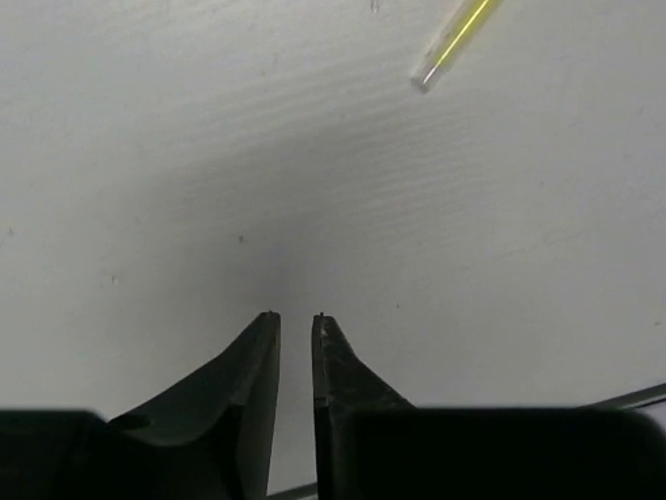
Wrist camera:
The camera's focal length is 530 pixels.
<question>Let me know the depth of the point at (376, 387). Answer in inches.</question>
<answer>3.6</answer>
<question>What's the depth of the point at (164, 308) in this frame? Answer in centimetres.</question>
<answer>21.6</answer>
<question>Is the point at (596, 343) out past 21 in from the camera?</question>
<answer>Nope.</answer>
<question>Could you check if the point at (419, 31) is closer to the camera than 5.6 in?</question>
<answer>Nope.</answer>
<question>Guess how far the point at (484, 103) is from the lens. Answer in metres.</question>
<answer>0.200</answer>
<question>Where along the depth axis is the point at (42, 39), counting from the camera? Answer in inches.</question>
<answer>6.9</answer>
